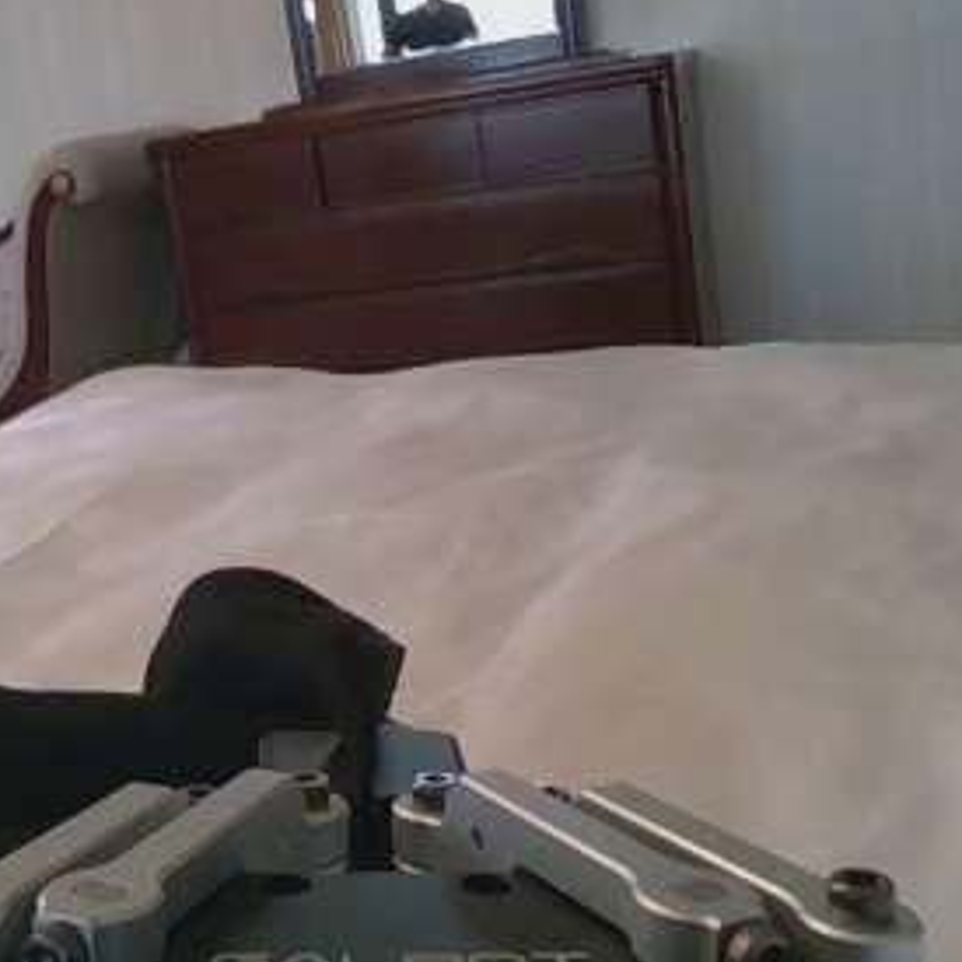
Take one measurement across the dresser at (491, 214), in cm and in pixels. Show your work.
Actual size ≈ 112.5 cm
Endpoints: (177, 243), (693, 196)
Size in pixels = √((693 - 177)² + (243 - 196)²) = 518 px
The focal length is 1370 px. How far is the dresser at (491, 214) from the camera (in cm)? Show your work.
Depth = focal length · actual size / size in pixels = 1370 · 112.5 / 518 = 297.5 cm
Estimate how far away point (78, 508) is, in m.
1.039
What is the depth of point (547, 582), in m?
0.772
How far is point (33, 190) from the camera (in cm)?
292.5
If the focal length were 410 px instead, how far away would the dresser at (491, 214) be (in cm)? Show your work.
Depth = focal length · actual size / size in pixels = 410 · 112.5 / 518 = 89.0 cm
